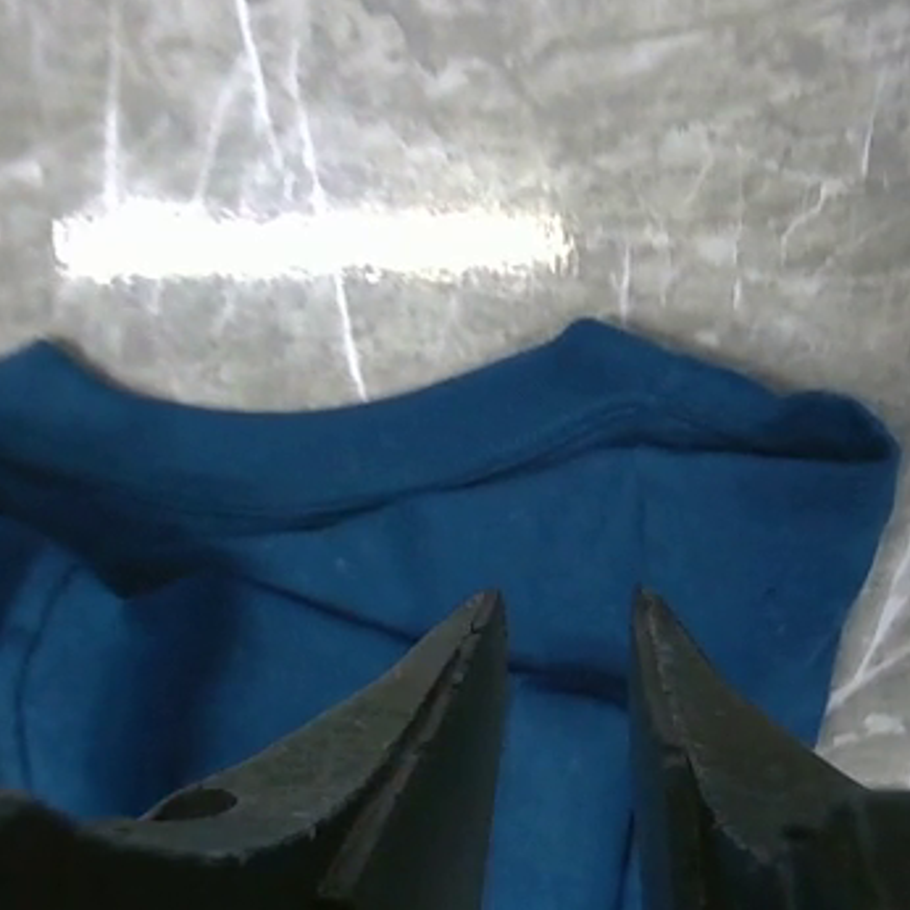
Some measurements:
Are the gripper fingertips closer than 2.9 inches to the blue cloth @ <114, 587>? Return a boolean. false
